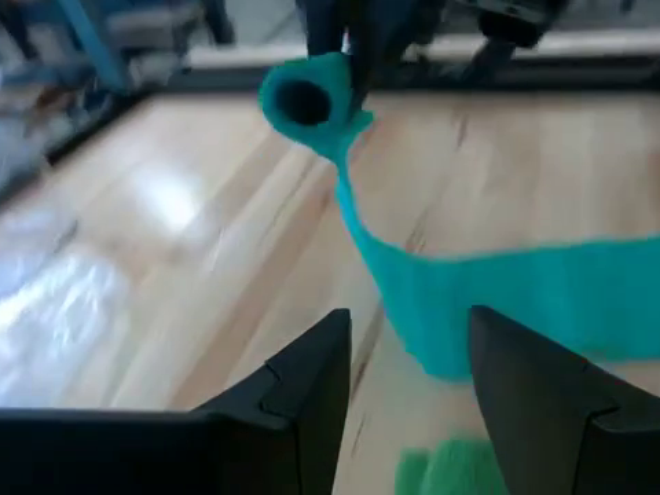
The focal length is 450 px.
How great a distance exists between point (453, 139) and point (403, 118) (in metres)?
0.078

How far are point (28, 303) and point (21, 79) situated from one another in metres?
2.218

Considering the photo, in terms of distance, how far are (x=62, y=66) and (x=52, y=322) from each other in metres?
2.203

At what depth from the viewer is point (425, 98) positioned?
1.788 feet

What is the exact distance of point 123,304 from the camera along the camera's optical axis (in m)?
0.379

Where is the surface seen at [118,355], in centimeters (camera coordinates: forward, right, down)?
(33.9, -15.5, 8.0)

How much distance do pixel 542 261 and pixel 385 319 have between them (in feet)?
0.404

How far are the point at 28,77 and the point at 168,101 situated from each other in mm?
1889

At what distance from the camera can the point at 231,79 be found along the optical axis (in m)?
0.675

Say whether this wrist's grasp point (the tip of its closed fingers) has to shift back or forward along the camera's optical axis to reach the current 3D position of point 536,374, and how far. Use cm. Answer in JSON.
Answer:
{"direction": "back", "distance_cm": 4.0}

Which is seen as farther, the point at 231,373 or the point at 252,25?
the point at 252,25

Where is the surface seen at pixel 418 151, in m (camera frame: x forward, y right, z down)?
(0.459, 0.093, -0.100)

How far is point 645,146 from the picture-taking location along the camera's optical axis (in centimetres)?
39.2

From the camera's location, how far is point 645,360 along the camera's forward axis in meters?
0.247

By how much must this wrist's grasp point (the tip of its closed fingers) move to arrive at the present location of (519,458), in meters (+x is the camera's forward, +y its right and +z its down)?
(-0.033, 0.015, 0.017)

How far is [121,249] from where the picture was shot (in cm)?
43.6

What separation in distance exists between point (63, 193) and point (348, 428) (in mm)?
460

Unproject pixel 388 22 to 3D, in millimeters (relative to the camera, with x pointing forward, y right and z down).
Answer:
(200, 27, -102)

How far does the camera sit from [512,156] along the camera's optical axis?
42.2 centimetres

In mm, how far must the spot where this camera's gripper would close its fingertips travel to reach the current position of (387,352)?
191

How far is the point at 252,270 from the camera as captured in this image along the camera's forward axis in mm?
379

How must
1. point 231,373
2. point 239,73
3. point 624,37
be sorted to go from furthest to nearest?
point 239,73 > point 624,37 > point 231,373

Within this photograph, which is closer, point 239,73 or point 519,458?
point 519,458

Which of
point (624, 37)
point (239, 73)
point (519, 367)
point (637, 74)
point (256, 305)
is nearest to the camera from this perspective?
point (519, 367)

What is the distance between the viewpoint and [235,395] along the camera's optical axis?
0.213ft

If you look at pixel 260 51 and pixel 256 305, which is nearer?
pixel 256 305

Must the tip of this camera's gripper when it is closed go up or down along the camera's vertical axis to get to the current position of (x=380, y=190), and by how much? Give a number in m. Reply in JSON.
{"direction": "up", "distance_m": 0.074}
